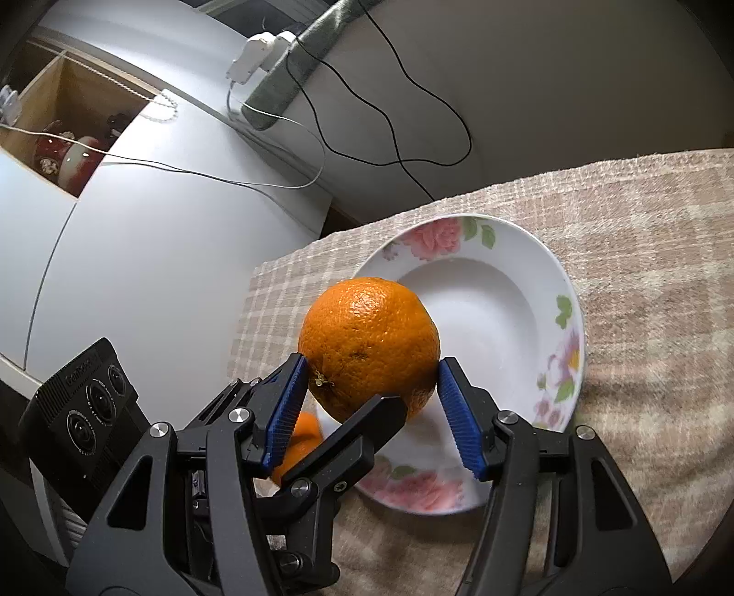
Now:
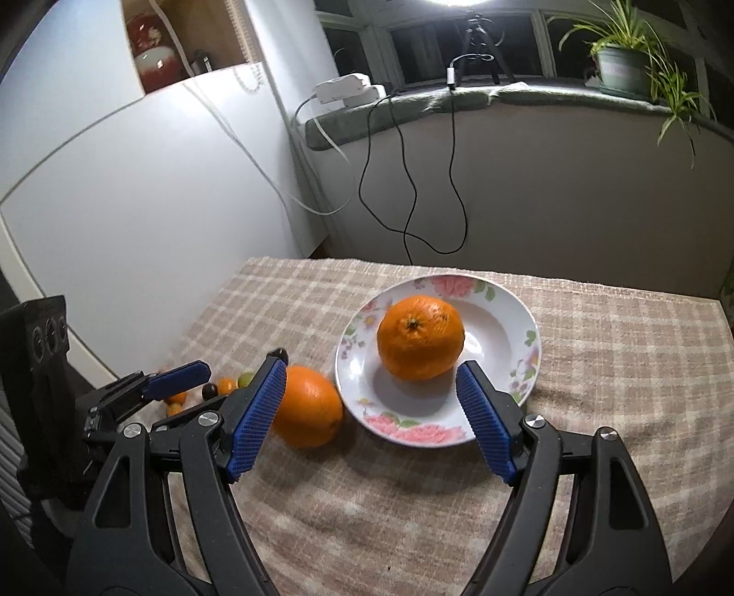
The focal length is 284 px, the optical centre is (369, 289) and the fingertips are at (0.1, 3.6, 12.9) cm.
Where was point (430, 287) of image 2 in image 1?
[405, 252]
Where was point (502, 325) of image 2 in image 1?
[517, 287]
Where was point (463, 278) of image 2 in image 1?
[443, 222]
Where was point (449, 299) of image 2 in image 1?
[435, 260]
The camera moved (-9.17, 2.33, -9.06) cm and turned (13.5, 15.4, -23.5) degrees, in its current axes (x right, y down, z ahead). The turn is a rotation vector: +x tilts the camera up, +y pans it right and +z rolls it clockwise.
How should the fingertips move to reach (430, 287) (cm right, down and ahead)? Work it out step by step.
Same point in image 1: (405, 252)
Lens distortion: small
Corrected for the turn = (405, 252) rotated by (-13.5, -15.4, 23.5) degrees = (328, 320)
Disparity in x = 328 − 430 = -102 px
Pixels from centre = 328 − 369 = -41 px
Depth = (focal length × move right − pixels from centre × move ahead) ÷ disparity = (284 × (-9.17) − (-41) × (-9.06)) ÷ (-102) = (-2604.28 − 371.46) ÷ (-102) = -2975.74 ÷ (-102) = 29.2 cm
Right of the camera ≈ 6.4 cm
Down from the camera ≈ -0.2 cm
From the fingertips = (right, down, depth) − fingertips = (6.4, -0.2, 29.2) − (0.1, 3.6, 12.9) = (6.3, -3.8, 16.3) cm
Would closing now pinch that exact spot? no
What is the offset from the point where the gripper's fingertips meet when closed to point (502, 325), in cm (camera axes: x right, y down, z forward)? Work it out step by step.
Same point in image 1: (517, 287)
Lens distortion: significant, but it mostly cancels in the depth
Corrected for the turn = (517, 287) rotated by (-13.5, -15.4, 23.5) degrees = (412, 393)
Disparity in x = 412 − 502 = -90 px
Pixels from centre = 412 − 369 = 43 px
Depth = (focal length × move right − pixels from centre × move ahead) ÷ disparity = (284 × (-9.17) − 43 × (-9.06)) ÷ (-90) = (-2604.28 − (-389.58)) ÷ (-90) = -2214.7 ÷ (-90) = 24.6 cm
Right of the camera ≈ 12.7 cm
Down from the camera ≈ 3.4 cm
From the fingertips = (right, down, depth) − fingertips = (12.7, 3.4, 24.6) − (0.1, 3.6, 12.9) = (12.6, -0.2, 11.7) cm
Would closing now pinch that exact spot? no
